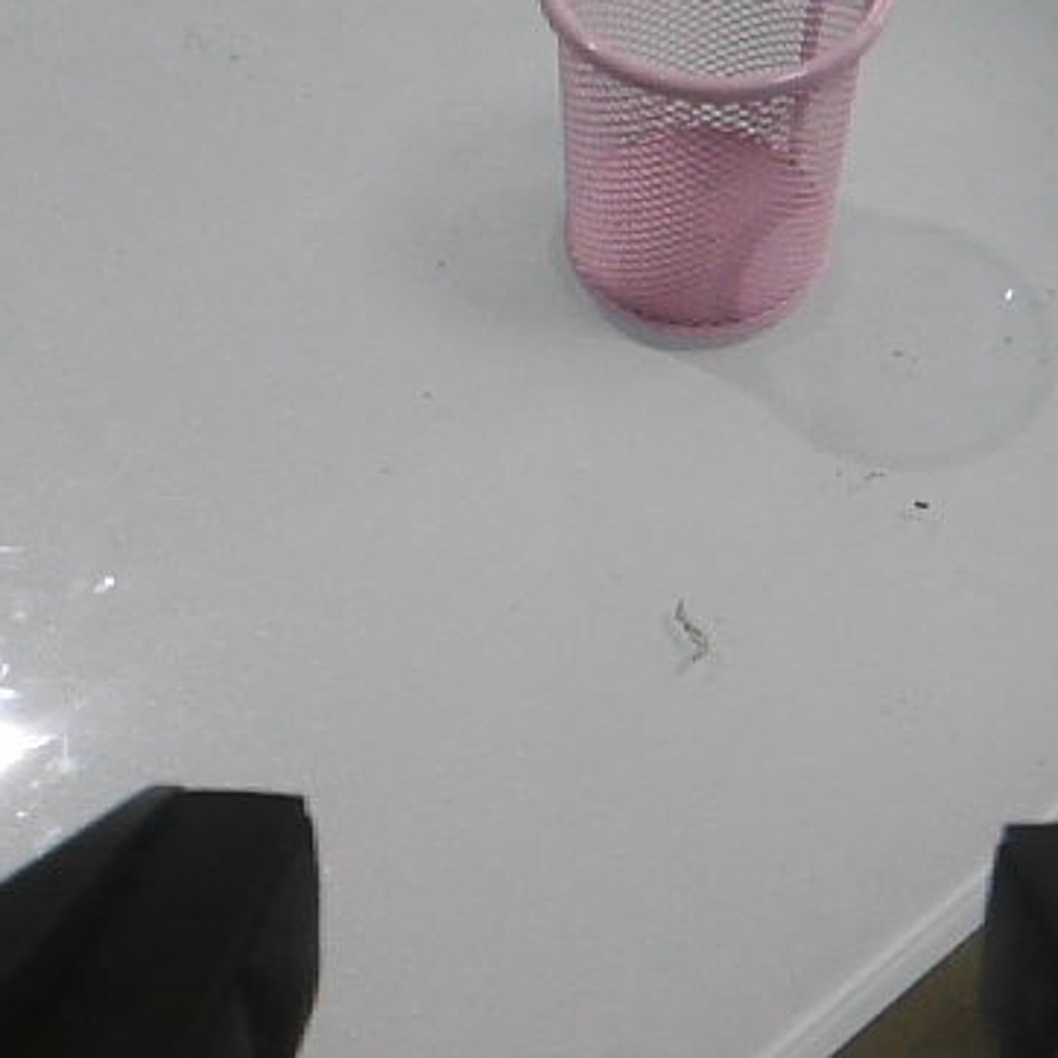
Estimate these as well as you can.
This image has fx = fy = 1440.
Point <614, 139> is 6.7 centimetres above the table.
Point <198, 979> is 23.8 centimetres above the table.
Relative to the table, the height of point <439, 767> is 0.0 centimetres.
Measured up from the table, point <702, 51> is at 4.8 centimetres.
